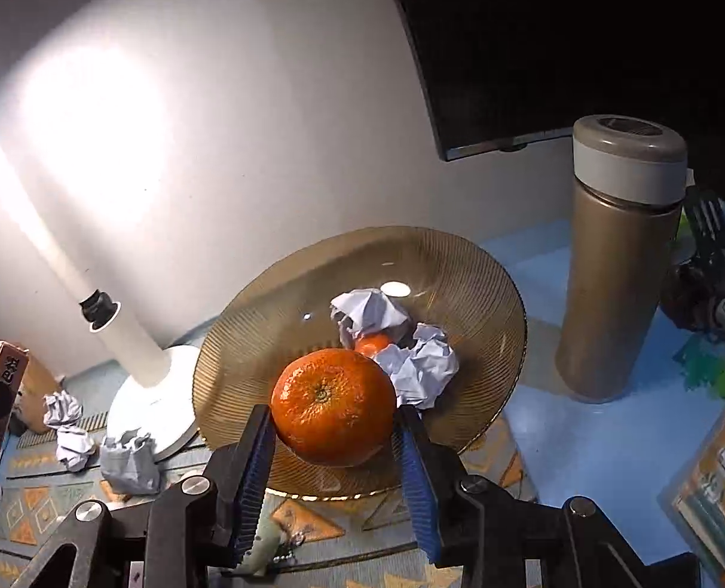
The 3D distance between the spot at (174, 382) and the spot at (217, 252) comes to 15 cm.
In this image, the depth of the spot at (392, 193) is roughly 38 cm.
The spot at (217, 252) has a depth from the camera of 38 cm.
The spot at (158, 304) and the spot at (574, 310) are 43 cm apart.
